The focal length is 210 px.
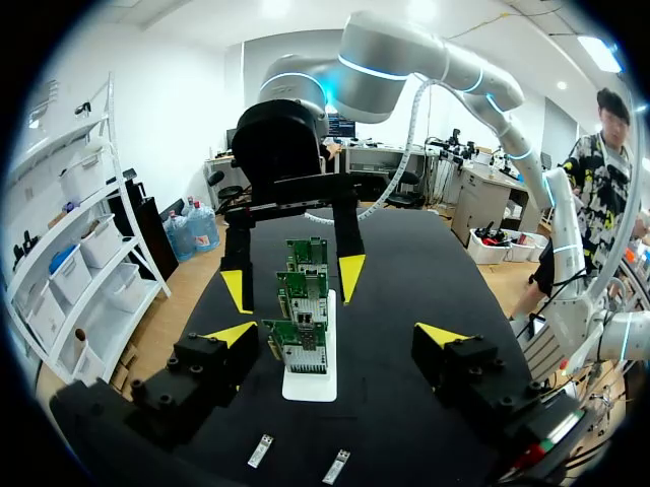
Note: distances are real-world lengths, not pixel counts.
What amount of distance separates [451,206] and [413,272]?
2.636 meters

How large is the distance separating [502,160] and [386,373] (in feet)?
10.285

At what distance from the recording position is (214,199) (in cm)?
258.3

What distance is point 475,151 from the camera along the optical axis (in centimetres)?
171.4

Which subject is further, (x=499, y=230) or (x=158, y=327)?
(x=499, y=230)

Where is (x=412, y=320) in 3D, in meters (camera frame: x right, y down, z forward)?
(0.148, 0.137, 0.372)

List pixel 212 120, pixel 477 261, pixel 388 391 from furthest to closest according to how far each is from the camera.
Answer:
pixel 212 120 → pixel 477 261 → pixel 388 391

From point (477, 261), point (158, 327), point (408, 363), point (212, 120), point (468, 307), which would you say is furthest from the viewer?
point (212, 120)

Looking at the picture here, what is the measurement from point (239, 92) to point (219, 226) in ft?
6.775

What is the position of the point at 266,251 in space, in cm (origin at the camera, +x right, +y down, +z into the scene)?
(-18.5, 0.8, 56.0)

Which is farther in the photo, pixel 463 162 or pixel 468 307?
pixel 463 162

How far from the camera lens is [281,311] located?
39.2cm

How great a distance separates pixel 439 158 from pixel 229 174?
296.9 cm

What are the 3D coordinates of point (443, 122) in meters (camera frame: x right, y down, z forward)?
(1.536, -1.786, 2.357)

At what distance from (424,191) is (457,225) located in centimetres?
78.9

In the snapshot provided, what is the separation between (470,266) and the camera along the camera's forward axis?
1.618ft

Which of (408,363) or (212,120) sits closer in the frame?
(408,363)

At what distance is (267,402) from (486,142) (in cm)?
371.4

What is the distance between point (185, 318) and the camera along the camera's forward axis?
1.167 metres

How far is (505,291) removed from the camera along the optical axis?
4.321 feet

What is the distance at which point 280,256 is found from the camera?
1.774 feet

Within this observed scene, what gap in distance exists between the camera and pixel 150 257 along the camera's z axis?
113.9 centimetres

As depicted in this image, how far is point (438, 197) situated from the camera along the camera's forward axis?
2651mm
